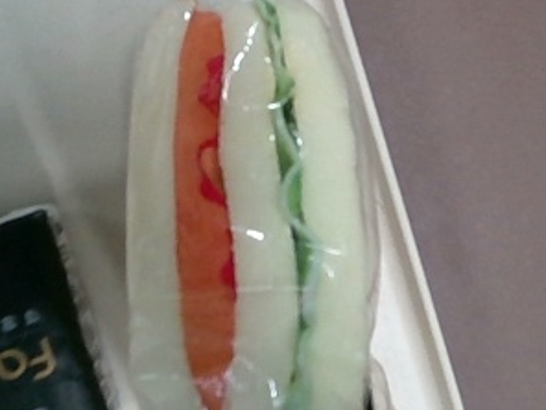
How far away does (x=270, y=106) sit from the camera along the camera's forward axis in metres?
0.127

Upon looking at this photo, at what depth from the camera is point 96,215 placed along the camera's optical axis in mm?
239

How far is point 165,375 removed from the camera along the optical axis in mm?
125

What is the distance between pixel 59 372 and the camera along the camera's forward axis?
8.49 inches

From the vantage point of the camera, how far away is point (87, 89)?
0.772 feet

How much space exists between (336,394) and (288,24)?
66 millimetres

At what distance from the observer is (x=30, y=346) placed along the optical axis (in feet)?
0.703

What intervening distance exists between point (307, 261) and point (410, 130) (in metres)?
0.135

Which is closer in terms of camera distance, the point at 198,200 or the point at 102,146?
the point at 198,200

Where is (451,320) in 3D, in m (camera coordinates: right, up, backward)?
(0.064, -0.041, -0.254)

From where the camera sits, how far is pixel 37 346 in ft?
0.704

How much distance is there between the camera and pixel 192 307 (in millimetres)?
125

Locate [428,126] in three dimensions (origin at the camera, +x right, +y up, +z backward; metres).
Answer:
(0.055, 0.028, -0.248)

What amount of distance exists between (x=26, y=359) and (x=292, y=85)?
13.3 centimetres

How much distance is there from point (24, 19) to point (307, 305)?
0.522ft

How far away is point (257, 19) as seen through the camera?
0.424 feet

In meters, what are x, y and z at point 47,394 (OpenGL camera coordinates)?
(-0.066, -0.055, -0.216)

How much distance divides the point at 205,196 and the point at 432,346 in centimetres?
15.3

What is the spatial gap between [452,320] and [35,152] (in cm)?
15.5
